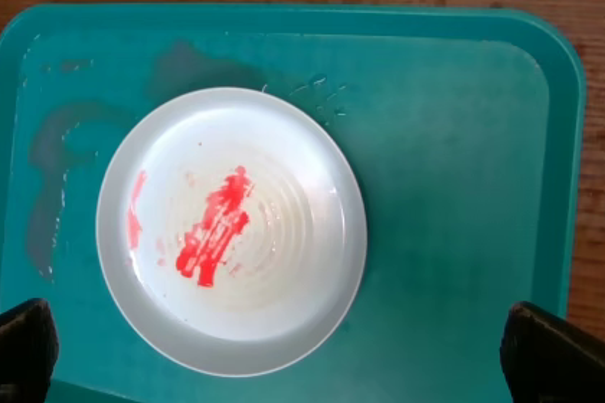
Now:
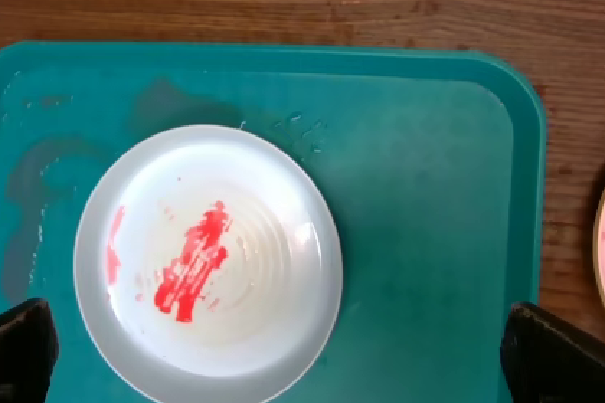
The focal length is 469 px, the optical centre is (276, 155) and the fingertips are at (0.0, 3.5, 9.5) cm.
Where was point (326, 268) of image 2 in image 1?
[349, 236]
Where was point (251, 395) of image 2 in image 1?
[271, 359]
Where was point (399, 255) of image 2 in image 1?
[425, 223]
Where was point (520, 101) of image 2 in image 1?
[558, 62]
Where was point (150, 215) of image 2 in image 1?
[171, 180]
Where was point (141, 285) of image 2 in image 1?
[163, 250]
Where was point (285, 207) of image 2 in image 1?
[308, 173]
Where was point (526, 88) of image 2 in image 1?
[566, 48]
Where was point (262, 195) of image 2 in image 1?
[285, 159]
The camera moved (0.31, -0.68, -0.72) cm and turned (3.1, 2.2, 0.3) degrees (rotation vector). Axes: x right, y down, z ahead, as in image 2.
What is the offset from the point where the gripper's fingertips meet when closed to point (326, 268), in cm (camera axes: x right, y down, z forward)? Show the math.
Match in image 1: (349, 236)
Lens distortion: small
With the camera's turn undone = (349, 236) rotated by (-3.1, -2.2, -0.3) degrees = (332, 262)
Disparity in x = 332 - 326 = 6 px, too small to triangulate
Depth ≈ 30.1 cm
Right of the camera = (x - centre x) * depth / focal length = (326 - 276) * 30.1 / 469 = 3.2 cm
Down from the camera = (y - centre y) * depth / focal length = (268 - 155) * 30.1 / 469 = 7.3 cm
From the fingertips = (right, down, depth) - fingertips = (3.2, 7.3, 30.1) - (0.0, 3.5, 9.5) = (3.2, 3.8, 20.6) cm
Would closing now pinch that exact spot? no
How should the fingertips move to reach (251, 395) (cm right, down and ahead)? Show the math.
Match in image 1: (271, 359)
Lens distortion: small
With the camera's turn undone = (271, 359) rotated by (-3.1, -2.2, -0.3) degrees = (254, 390)
Disparity in y = 390 - 395 = -5 px, too small to triangulate
Depth ≈ 29.9 cm
Right of the camera = (x - centre x) * depth / focal length = (251 - 276) * 29.9 / 469 = -1.6 cm
Down from the camera = (y - centre y) * depth / focal length = (395 - 155) * 29.9 / 469 = 15.3 cm
From the fingertips = (right, down, depth) - fingertips = (-1.6, 15.3, 29.9) - (0.0, 3.5, 9.5) = (-1.6, 11.8, 20.4) cm
Would closing now pinch that exact spot? no
